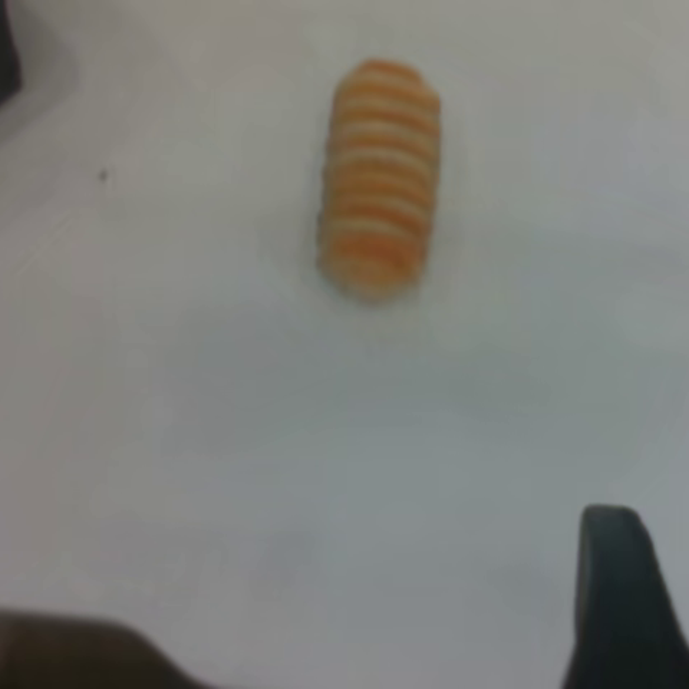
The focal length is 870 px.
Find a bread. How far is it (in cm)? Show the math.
Position in the image: (379, 175)
Edges: (322, 174), (437, 186)
Size in the image = sqrt((437 - 322)**2 + (186 - 174)**2) = 116 px
True size ~ 6.4 cm
Depth = focal length * true size / size in the image = 870 * 6.4 / 116 = 48.0 cm
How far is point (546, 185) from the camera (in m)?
0.52
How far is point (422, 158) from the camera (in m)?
0.48
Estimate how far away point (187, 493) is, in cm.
43.1
